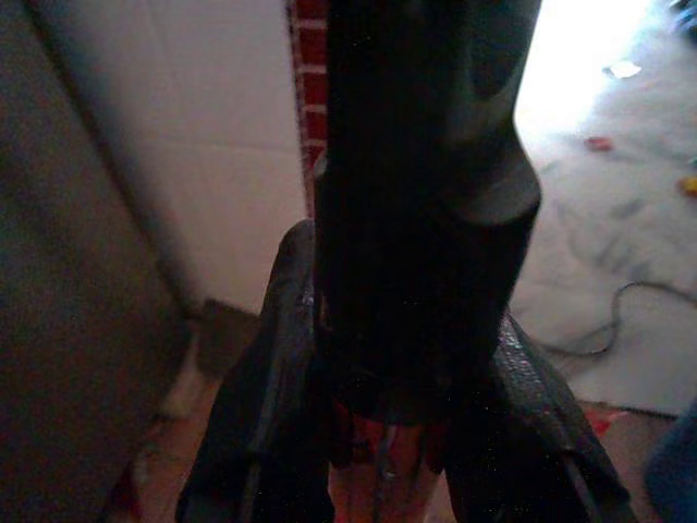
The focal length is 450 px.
depth at the point at column 178, row 191 ... 75.2 cm
depth at the point at column 601, row 339 ... 96.8 cm
depth at the point at column 292, row 275 ... 7.8 cm
depth at the point at column 526, row 366 ... 6.3 cm
